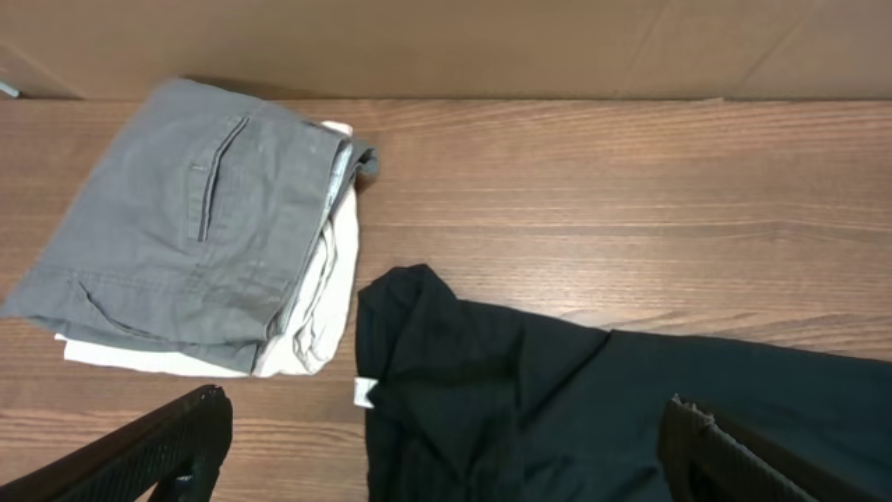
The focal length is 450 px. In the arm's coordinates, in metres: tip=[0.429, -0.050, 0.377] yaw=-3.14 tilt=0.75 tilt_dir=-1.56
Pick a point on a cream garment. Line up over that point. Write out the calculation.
Cream garment: at (322, 307)
Where the gripper would land: (448, 395)
Gap right in the image ~ -0.130 m
Gap up in the image ~ 0.083 m
Image right, in the arm's axes = (cos(yaw), sin(yaw)) = (cos(-3.14), sin(-3.14)) = (-1.000, -0.002)
Image up, in the arm's axes = (-sin(yaw), cos(yaw)) = (0.002, -1.000)
Move = gap right * image right + gap up * image up = -0.130 * (-1.000, -0.002) + 0.083 * (0.002, -1.000) = (0.130, -0.083) m
New position = tip + move = (0.429, -0.050) + (0.130, -0.083) = (0.559, -0.133) m
Distance to move = sqrt(0.130**2 + (-0.083)**2) = 0.154 m
Lined up before moving (within 0.02 m)? 0.154 >= 0.02, so no
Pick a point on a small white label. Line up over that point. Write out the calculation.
Small white label: at (361, 395)
Where the gripper would land: (448, 395)
Gap right in the image ~ -0.089 m
Gap up in the image ~ -0.002 m
Image right, in the arm's axes = (cos(yaw), sin(yaw)) = (cos(-3.14), sin(-3.14)) = (-1.000, -0.002)
Image up, in the arm's axes = (-sin(yaw), cos(yaw)) = (0.002, -1.000)
Move = gap right * image right + gap up * image up = -0.089 * (-1.000, -0.002) + (-0.002) * (0.002, -1.000) = (0.089, 0.002) m
New position = tip + move = (0.429, -0.050) + (0.089, 0.002) = (0.518, -0.048) m
Distance to move = sqrt(0.089**2 + 0.002**2) = 0.089 m
Lined up before moving (within 0.02 m)? 0.089 >= 0.02, so no
